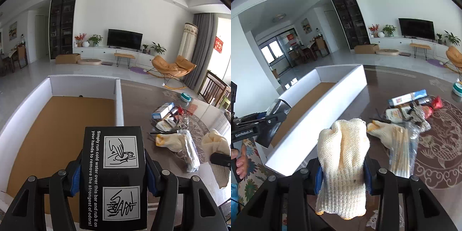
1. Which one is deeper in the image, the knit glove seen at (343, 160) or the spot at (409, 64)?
The spot at (409, 64)
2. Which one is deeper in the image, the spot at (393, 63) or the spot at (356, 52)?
The spot at (356, 52)
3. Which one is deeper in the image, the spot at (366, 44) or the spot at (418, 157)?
The spot at (366, 44)
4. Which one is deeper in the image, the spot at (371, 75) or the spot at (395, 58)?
The spot at (395, 58)
